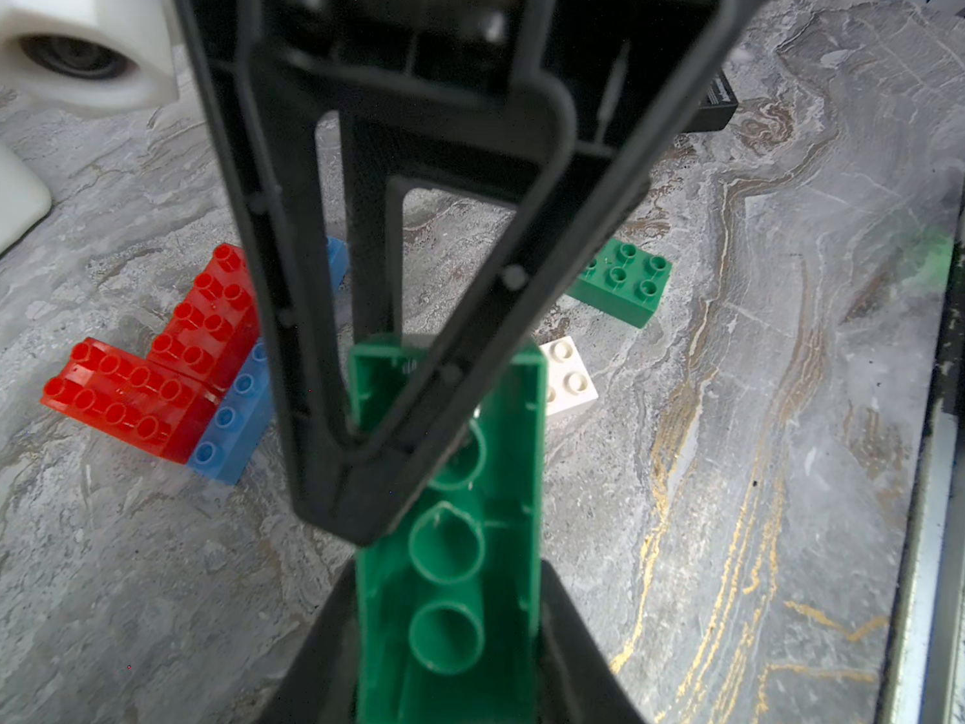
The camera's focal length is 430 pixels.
(1) Horizontal and vertical move so the jaws point at the green brick located at 623,279?
Solution: 8.8 centimeters to the right; 1.4 centimeters up
(2) Report the depth value at the green brick located at 623,279.
Solution: about 22.4 centimeters
